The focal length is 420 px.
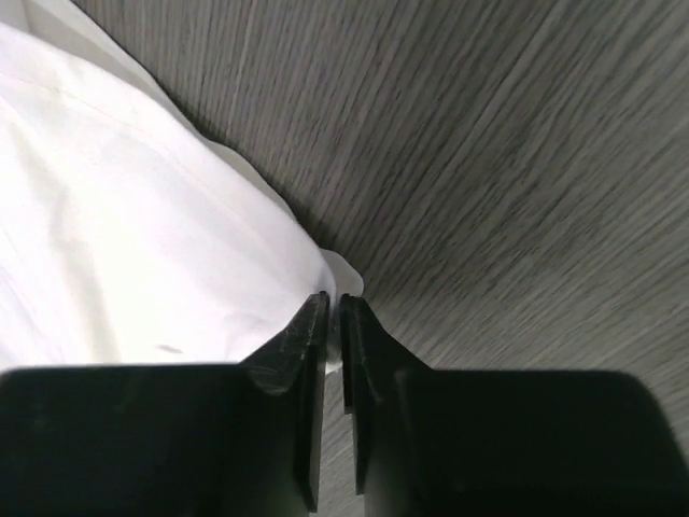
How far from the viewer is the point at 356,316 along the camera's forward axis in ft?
0.396

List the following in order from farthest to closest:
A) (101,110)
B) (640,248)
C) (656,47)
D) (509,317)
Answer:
1. (101,110)
2. (509,317)
3. (640,248)
4. (656,47)

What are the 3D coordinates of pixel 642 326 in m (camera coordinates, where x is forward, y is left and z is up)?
(0.115, -0.082, -0.019)

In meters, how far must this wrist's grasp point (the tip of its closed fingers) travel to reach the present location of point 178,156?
0.079

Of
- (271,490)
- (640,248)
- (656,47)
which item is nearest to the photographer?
(271,490)

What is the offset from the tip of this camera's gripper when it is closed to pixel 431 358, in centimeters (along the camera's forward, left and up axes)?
(0.7, -3.4, -1.9)

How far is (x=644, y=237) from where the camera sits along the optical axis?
10.3cm

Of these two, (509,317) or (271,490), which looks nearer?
(271,490)

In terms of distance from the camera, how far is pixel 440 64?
0.101 m

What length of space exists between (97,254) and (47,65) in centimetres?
9.4

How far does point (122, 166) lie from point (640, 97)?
0.171m

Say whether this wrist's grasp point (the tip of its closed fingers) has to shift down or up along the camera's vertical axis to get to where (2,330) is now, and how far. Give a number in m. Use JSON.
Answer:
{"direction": "down", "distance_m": 0.041}

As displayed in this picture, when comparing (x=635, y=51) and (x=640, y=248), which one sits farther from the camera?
(x=640, y=248)

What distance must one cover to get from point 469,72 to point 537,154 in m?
0.026

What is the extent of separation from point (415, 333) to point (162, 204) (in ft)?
0.368

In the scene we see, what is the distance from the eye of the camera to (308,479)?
79 mm

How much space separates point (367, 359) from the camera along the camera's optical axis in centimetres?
8.8

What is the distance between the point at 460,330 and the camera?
144 mm

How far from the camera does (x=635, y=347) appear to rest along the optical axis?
0.119 m

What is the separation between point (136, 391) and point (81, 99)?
164 millimetres

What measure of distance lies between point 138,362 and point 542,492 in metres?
0.271

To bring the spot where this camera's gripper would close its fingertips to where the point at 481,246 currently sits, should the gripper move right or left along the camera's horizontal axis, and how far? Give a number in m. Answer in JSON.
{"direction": "right", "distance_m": 0.042}

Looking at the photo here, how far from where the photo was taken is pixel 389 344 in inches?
3.88

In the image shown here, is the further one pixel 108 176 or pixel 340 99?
pixel 108 176

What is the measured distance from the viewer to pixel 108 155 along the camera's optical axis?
0.550 feet

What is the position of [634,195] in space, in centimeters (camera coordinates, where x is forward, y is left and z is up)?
(9.9, -6.8, 1.5)

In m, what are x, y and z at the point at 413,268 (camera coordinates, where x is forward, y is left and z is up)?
(0.138, -0.022, -0.004)
